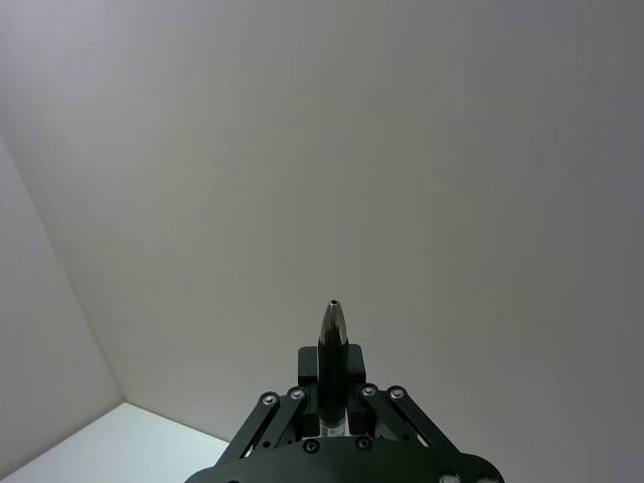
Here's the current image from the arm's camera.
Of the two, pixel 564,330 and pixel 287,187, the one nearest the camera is pixel 564,330.
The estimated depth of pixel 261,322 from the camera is 16.4 inches.
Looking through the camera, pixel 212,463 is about 20.3 inches away.
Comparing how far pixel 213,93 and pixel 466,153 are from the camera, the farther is pixel 213,93.
